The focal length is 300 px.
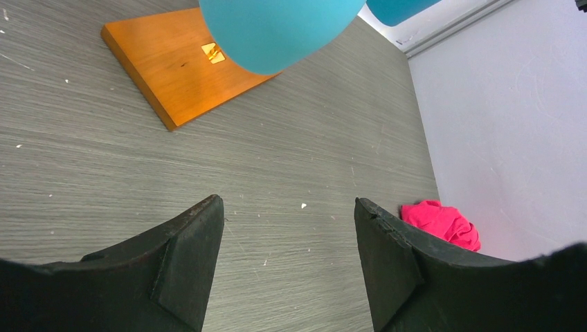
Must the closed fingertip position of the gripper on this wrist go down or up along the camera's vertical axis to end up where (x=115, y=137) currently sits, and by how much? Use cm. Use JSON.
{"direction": "up", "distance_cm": 4.7}

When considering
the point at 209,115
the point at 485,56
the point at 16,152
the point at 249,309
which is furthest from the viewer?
the point at 485,56

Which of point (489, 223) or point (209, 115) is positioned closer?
point (209, 115)

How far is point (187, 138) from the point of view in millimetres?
339

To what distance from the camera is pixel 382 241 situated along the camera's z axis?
10.3cm

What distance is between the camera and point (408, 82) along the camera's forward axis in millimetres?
864

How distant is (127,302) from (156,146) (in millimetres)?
276

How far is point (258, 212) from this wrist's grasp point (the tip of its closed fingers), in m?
0.23

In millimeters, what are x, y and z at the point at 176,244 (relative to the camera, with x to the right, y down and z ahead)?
(-35, 23, 90)

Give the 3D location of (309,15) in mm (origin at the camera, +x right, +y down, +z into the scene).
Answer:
(9, -87, 170)

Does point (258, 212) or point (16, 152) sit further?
point (258, 212)

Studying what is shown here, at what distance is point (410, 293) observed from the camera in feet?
0.26

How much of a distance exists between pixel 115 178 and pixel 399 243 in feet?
0.90

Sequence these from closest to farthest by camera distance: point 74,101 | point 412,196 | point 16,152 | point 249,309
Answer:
point 16,152
point 74,101
point 249,309
point 412,196

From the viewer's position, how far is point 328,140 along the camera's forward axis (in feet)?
1.71

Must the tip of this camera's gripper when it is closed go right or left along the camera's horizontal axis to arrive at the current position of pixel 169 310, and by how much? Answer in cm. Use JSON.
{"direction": "left", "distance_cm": 3.3}

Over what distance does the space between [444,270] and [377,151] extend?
1.923 ft

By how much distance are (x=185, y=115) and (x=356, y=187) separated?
0.33 meters

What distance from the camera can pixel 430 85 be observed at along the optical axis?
0.88m

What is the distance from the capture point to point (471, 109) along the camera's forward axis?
783 millimetres

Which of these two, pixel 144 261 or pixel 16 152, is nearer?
pixel 144 261

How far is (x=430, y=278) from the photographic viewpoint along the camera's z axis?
0.07 m

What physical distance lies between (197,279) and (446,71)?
3.062 ft

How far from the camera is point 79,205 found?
0.25 meters

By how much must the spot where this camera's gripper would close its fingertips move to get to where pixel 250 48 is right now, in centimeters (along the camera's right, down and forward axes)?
(-2.5, -9.5, 4.2)

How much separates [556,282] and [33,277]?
0.07 m

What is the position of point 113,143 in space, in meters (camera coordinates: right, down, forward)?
(-0.173, -0.023, 0.284)
